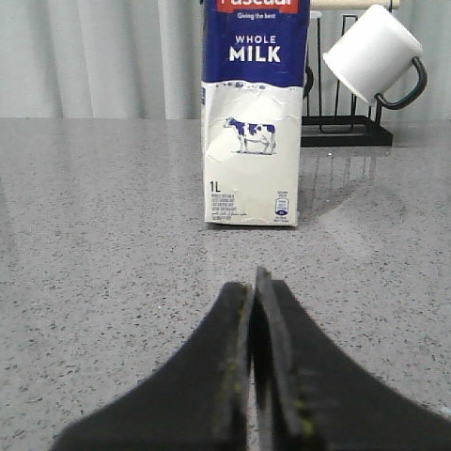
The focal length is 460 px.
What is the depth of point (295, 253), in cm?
33.3
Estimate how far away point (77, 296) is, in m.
0.283
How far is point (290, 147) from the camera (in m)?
0.340
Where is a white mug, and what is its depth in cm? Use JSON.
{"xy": [378, 49], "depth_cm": 52.4}
